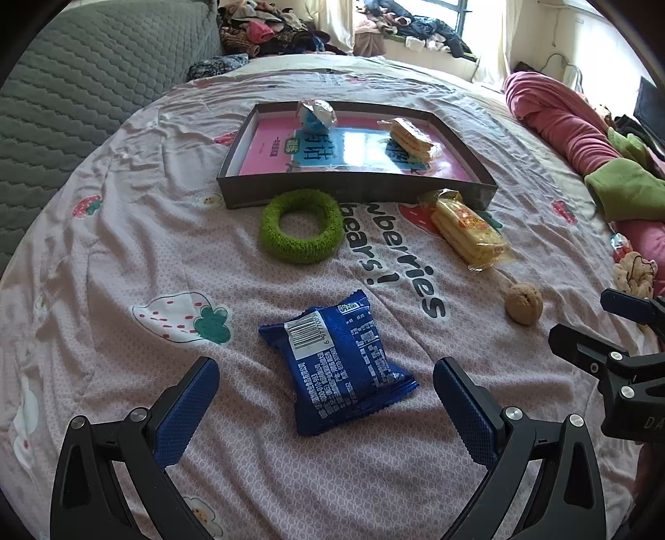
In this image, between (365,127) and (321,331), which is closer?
(321,331)

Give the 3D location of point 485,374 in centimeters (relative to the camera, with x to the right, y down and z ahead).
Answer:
(10.3, 5.9, 13.9)

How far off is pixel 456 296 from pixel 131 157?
0.514m

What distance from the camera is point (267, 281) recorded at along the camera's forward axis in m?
0.183

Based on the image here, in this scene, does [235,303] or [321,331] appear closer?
[321,331]

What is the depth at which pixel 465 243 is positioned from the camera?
191 mm

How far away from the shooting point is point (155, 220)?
216mm

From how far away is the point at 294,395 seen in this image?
0.134 metres

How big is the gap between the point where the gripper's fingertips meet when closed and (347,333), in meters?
0.016

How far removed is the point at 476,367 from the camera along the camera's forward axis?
142mm

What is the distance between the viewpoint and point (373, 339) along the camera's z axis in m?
0.137

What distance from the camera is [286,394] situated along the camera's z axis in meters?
0.135

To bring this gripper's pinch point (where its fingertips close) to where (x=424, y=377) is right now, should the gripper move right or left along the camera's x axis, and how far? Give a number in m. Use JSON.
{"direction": "right", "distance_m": 0.057}

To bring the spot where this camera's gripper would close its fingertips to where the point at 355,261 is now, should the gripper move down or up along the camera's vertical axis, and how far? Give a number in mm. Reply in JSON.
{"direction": "up", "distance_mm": 53}

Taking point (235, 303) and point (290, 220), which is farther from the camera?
point (290, 220)

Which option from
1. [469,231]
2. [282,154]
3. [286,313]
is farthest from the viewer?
[282,154]

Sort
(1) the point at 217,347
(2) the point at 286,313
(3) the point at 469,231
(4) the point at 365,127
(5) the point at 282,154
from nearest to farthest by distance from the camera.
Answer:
(1) the point at 217,347, (2) the point at 286,313, (3) the point at 469,231, (5) the point at 282,154, (4) the point at 365,127

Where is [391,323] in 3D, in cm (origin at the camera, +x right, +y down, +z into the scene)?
(4.1, 2.6, 16.5)

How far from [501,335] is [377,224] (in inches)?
5.67

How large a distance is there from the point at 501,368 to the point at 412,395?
0.235 feet

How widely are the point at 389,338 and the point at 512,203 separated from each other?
0.890 ft

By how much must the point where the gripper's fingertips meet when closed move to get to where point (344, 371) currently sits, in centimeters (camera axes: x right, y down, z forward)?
(0.9, 1.0, -0.2)

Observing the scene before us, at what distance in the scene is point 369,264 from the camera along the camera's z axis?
19.4 centimetres

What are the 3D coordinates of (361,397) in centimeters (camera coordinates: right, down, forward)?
(1.8, 6.0, 12.7)

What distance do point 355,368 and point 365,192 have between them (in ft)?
0.578

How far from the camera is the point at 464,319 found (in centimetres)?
16.5

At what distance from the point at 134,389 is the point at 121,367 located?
0.021m
